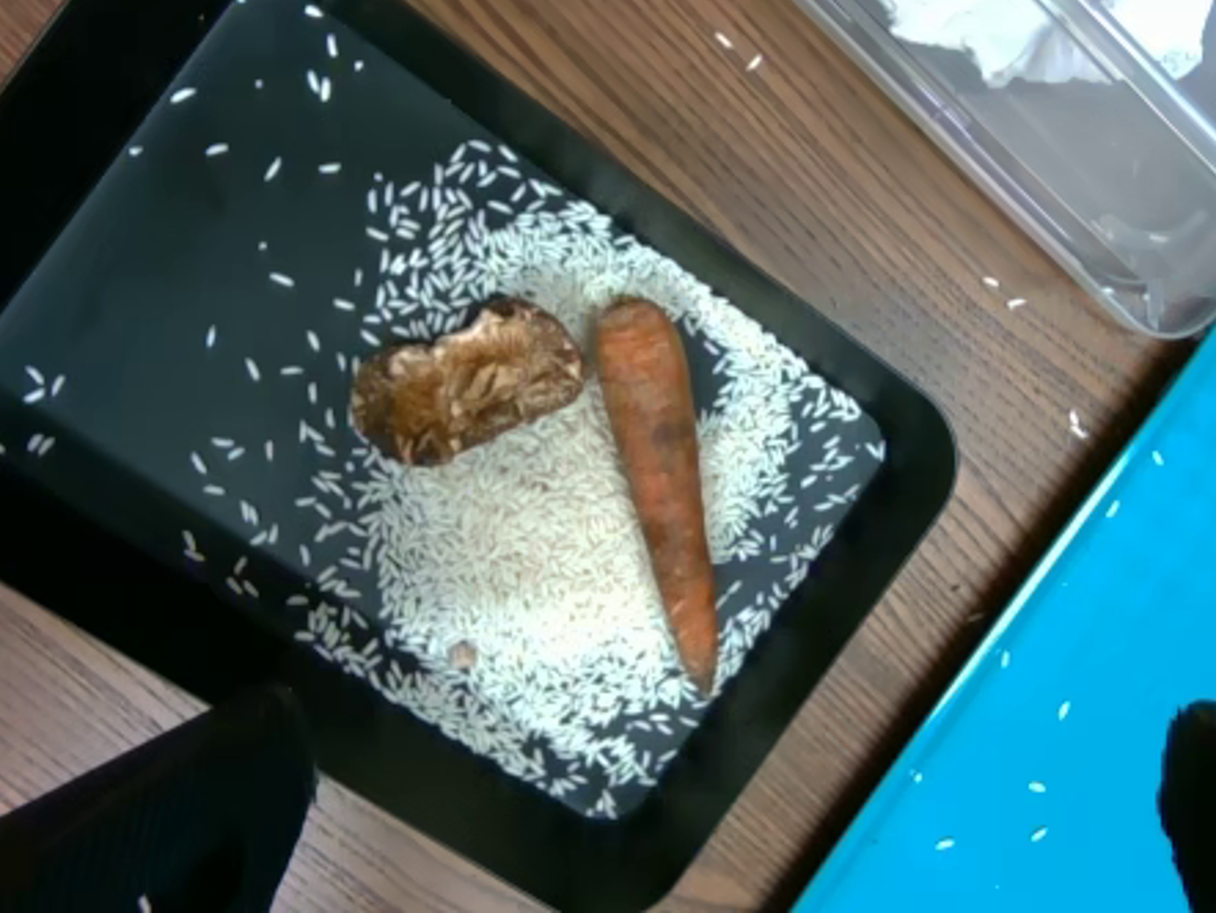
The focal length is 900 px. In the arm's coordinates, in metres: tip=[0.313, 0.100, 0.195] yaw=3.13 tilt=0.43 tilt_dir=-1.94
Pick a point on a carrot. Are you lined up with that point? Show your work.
Carrot: pixel (656, 474)
Spot straight below the gripper: (642, 501)
Gap right in the picture ≈ 0.004 m
Gap up in the picture ≈ 0.008 m
Picture right, in the arm's axes = (cos(yaw), sin(yaw)) = (cos(3.13), sin(3.13)) = (-1.000, 0.012)
Picture up, in the arm's axes = (-sin(yaw), cos(yaw)) = (-0.012, -1.000)
Move = gap right * picture right + gap up * picture up = 0.004 * (-1.000, 0.012) + 0.008 * (-0.012, -1.000) = (-0.004, -0.008) m
Target = tip + move = (0.313, 0.100) + (-0.004, -0.008) = (0.309, 0.092) m
Distance to move = sqrt((-0.004)^2 + (-0.008)^2) = 0.009 m
Lined up (within 0.02 m)? 0.009 < 0.02, so yes
